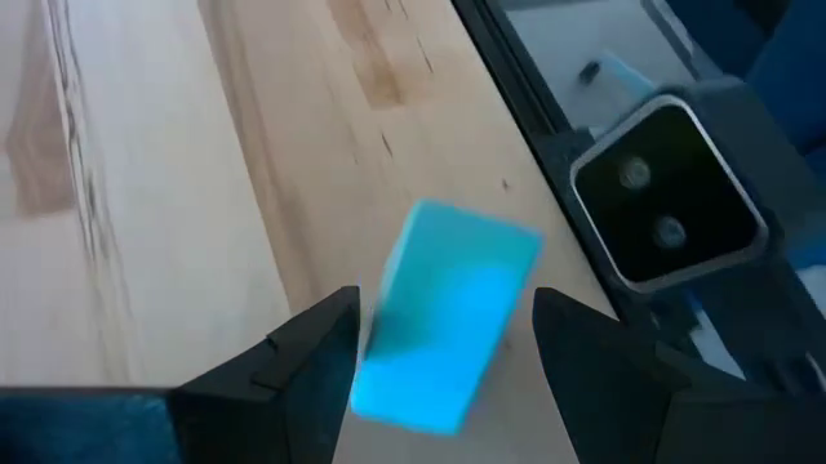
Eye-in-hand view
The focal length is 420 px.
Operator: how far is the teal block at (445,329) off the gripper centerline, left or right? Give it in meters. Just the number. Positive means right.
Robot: -0.003
